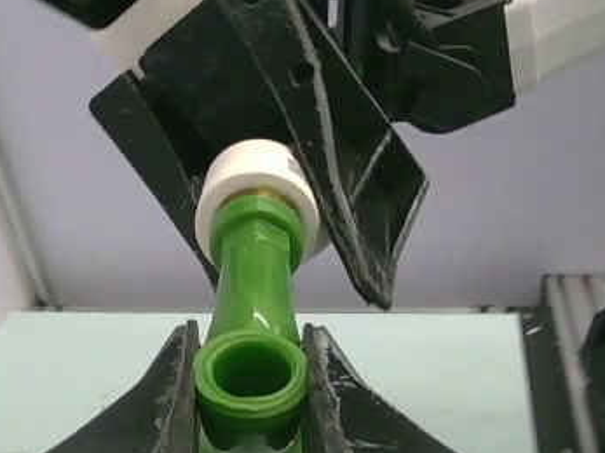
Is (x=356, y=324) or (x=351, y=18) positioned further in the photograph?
(x=356, y=324)

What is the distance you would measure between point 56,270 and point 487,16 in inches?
33.00

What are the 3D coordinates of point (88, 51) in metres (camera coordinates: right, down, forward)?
(-0.268, -0.218, 0.843)

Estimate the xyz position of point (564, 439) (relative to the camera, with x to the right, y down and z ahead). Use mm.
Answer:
(243, 199, 637)

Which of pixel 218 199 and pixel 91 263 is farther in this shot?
pixel 91 263

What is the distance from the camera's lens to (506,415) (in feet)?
2.216

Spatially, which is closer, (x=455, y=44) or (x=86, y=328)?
(x=455, y=44)

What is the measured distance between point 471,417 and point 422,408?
0.160ft

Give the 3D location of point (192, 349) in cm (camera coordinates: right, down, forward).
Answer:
(-2.2, 2.4, 13.1)

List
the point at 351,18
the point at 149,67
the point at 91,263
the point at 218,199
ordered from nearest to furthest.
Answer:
the point at 218,199 → the point at 149,67 → the point at 351,18 → the point at 91,263

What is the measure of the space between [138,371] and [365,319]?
28.6cm

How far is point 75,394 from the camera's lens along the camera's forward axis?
2.576ft

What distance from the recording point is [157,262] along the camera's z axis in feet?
3.211

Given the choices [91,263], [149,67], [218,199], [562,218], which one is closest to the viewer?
[218,199]

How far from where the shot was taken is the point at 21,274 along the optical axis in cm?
100.4

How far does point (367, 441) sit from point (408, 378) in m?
0.675

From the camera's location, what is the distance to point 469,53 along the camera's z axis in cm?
34.5

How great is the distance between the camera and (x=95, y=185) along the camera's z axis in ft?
3.071

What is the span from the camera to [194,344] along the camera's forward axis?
0.135 m

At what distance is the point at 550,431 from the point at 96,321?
592 millimetres

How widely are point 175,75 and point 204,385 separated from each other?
16.2 cm

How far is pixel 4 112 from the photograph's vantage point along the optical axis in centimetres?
90.5

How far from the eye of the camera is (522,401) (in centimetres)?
69.1
